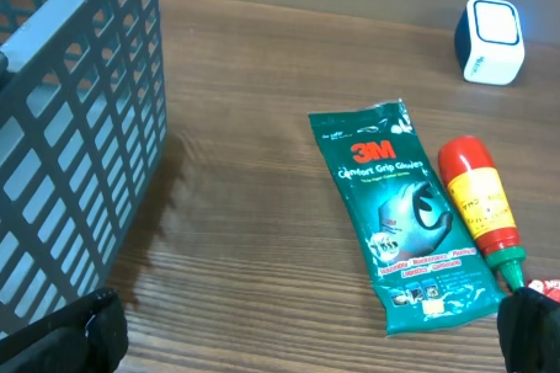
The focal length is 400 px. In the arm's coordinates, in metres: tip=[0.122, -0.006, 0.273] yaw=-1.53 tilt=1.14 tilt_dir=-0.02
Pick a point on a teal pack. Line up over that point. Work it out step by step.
Teal pack: at (436, 288)
Where the gripper would land: below the picture
Error right in the picture: about 0.150 m
Error up in the picture: about 0.119 m
Picture right, in the arm's axes = (cos(yaw), sin(yaw)) = (cos(-1.53), sin(-1.53)) = (0.041, -0.999)
Picture up, in the arm's axes = (-sin(yaw), cos(yaw)) = (0.999, 0.041)
Move = error right * picture right + error up * picture up = 0.150 * (0.041, -0.999) + 0.119 * (0.999, 0.041) = (0.125, -0.145) m
Goal = tip + move = (0.122, -0.006) + (0.125, -0.145) = (0.247, -0.151) m
Distance to move = sqrt(0.125^2 + (-0.145)^2) = 0.191 m
Lined up already (within 0.02 m)? 0.191 >= 0.02, so no
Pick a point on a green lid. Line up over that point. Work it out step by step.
Green lid: at (505, 260)
Where the gripper would land: below the picture
Error right in the picture: about 0.227 m
Error up in the picture: about 0.150 m
Picture right, in the arm's axes = (cos(yaw), sin(yaw)) = (cos(-1.53), sin(-1.53)) = (0.041, -0.999)
Picture up, in the arm's axes = (-sin(yaw), cos(yaw)) = (0.999, 0.041)
Move = error right * picture right + error up * picture up = 0.227 * (0.041, -0.999) + 0.150 * (0.999, 0.041) = (0.159, -0.221) m
Goal = tip + move = (0.122, -0.006) + (0.159, -0.221) = (0.281, -0.227) m
Distance to move = sqrt(0.159^2 + (-0.221)^2) = 0.272 m
Lined up already (within 0.02 m)? 0.272 >= 0.02, so no
